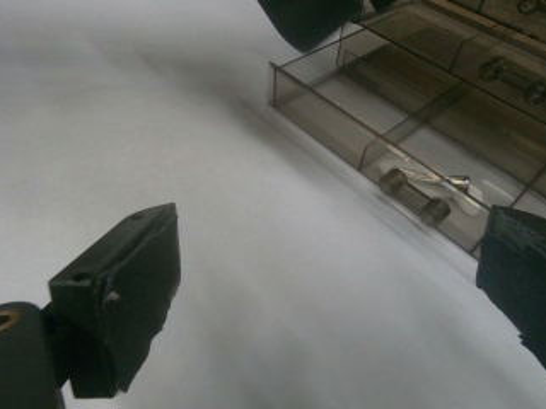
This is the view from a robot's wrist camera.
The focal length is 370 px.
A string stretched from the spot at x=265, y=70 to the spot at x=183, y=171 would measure 4.4in.
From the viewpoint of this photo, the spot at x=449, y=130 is 9.0in away.
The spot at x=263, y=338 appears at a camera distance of 5.7in.
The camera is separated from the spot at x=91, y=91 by 9.5in.
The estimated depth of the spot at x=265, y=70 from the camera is 10.6in.
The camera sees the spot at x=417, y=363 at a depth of 5.6in.
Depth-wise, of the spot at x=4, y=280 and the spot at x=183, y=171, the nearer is the spot at x=4, y=280.
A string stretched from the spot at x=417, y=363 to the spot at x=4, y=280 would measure 6.7in.
